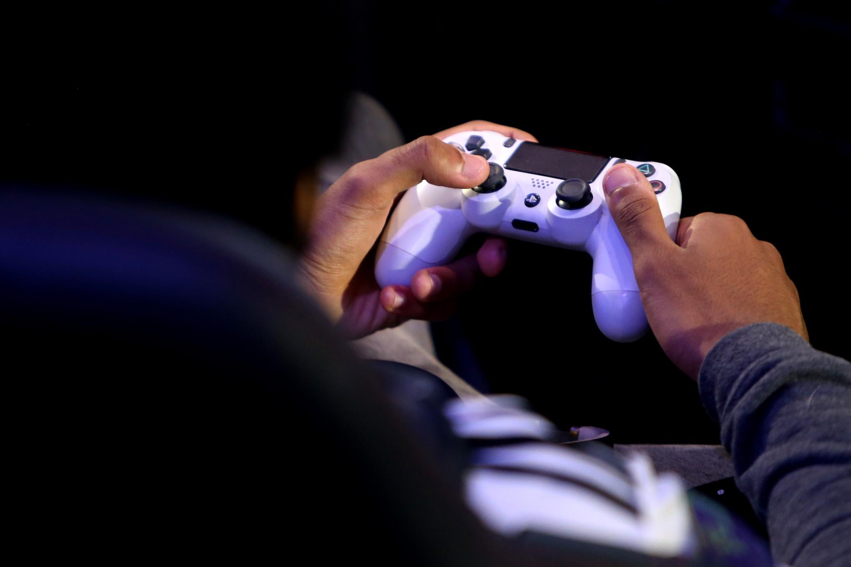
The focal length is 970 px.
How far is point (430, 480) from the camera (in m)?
0.281
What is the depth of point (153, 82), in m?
0.741
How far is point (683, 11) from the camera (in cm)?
70.2
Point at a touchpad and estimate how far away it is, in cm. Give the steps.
Pixel: (556, 162)
Opposite edges: (510, 157), (603, 167)
Apparent size = √((603 - 510)² + (167 - 157)²) = 94 px
Actual size ≈ 5.3 cm
Distance = focal length × actual size / apparent size = 970 × 5.3 / 94 = 54.7 cm
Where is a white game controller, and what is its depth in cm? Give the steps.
Pixel: (528, 216)
Opposite edges: (396, 208), (674, 234)
Apparent size = √((674 - 396)² + (234 - 208)²) = 279 px
Actual size ≈ 15.7 cm
Distance = focal length × actual size / apparent size = 970 × 15.7 / 279 = 54.6 cm
